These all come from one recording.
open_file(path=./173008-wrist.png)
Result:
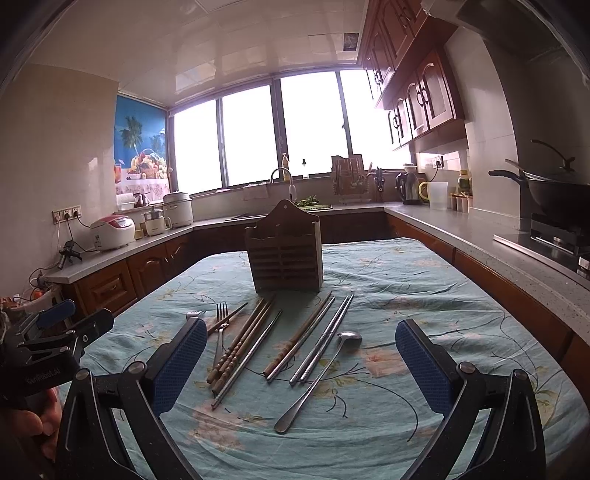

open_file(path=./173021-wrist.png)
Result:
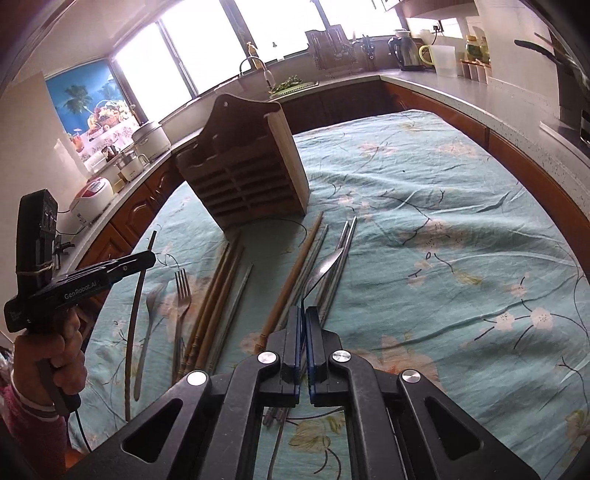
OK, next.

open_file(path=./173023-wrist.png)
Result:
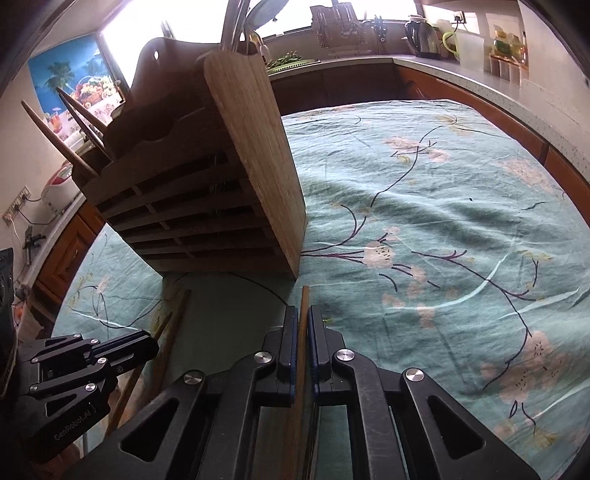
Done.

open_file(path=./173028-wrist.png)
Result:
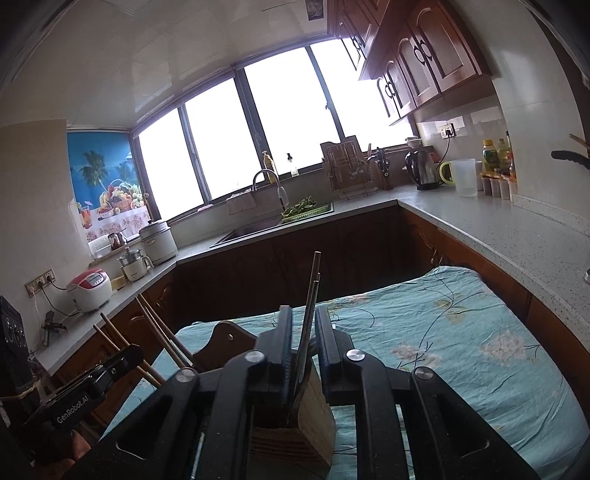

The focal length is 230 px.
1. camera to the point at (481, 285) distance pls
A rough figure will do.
0.3 m
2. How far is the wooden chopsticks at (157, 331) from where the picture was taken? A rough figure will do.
0.2 m
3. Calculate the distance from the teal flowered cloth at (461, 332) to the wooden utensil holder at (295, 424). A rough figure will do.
0.3 m
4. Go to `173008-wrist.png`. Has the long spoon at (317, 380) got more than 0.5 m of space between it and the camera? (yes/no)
No
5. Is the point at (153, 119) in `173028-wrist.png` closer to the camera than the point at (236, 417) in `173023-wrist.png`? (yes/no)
No
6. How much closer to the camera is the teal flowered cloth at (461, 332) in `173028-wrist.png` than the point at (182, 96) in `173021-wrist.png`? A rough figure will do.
1.1 m
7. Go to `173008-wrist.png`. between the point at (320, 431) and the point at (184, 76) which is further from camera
The point at (184, 76)
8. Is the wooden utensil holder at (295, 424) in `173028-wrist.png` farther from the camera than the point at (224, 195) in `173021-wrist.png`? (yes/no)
No
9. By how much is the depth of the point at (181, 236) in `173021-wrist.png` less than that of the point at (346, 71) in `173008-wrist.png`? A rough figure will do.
1.3 m
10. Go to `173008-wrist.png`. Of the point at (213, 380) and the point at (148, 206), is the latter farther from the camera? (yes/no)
Yes
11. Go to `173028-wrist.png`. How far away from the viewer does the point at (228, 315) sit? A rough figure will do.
1.3 m
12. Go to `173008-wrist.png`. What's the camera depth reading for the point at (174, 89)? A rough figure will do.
1.5 m
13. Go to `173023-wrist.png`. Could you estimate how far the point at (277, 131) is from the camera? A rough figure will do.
0.1 m
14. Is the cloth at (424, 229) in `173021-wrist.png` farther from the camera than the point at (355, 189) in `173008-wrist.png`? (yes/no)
No
